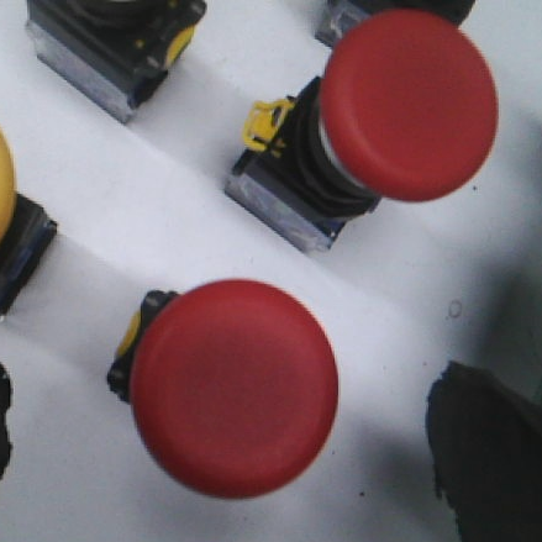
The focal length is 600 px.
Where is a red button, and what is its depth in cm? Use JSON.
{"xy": [233, 373], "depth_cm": 10.7}
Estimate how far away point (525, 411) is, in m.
0.082
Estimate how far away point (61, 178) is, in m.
0.178
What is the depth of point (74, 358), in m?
0.173
